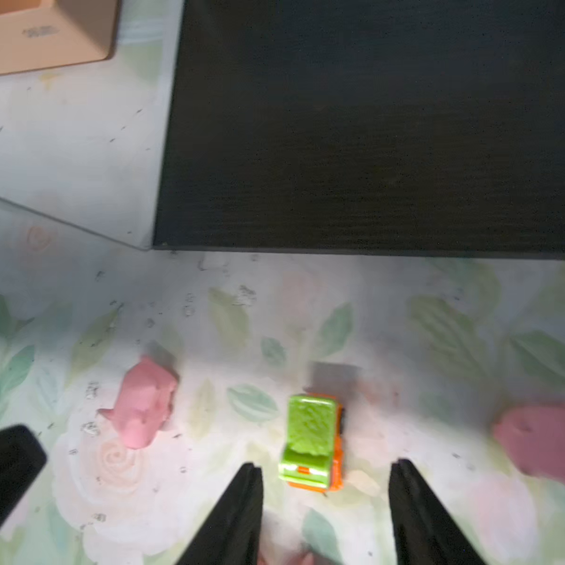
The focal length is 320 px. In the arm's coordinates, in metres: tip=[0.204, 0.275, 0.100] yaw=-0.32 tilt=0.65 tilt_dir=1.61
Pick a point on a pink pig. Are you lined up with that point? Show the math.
Pink pig: pixel (141, 410)
Going straight down, the gripper lands at: (359, 410)
Gap right in the picture ≈ -0.125 m
Gap up in the picture ≈ -0.001 m
Picture right, in the arm's axes = (cos(yaw), sin(yaw)) = (cos(-0.32), sin(-0.32)) = (0.949, -0.315)
Picture up, in the arm's axes = (-sin(yaw), cos(yaw)) = (0.315, 0.949)
Move = gap right × picture right + gap up × picture up = -0.125 × (0.949, -0.315) + (-0.001) × (0.315, 0.949) = (-0.119, 0.038) m
Target = tip + move = (0.204, 0.275) + (-0.119, 0.038) = (0.085, 0.313) m
Length of the move = √((-0.119)² + 0.038²) = 0.125 m
Lined up (within 0.02 m)? 0.125 ≥ 0.02, so no
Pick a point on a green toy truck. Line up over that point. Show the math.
Green toy truck: pixel (311, 457)
Going straight down, the gripper lands at: (359, 410)
Gap right in the picture ≈ -0.022 m
Gap up in the picture ≈ -0.018 m
Picture right, in the arm's axes = (cos(yaw), sin(yaw)) = (cos(-0.32), sin(-0.32)) = (0.949, -0.315)
Picture up, in the arm's axes = (-sin(yaw), cos(yaw)) = (0.315, 0.949)
Move = gap right × picture right + gap up × picture up = -0.022 × (0.949, -0.315) + (-0.018) × (0.315, 0.949) = (-0.027, -0.010) m
Target = tip + move = (0.204, 0.275) + (-0.027, -0.010) = (0.177, 0.265) m
Length of the move = √((-0.027)² + (-0.010)²) = 0.029 m
Already lined up (within 0.02 m)? 0.029 ≥ 0.02, so no
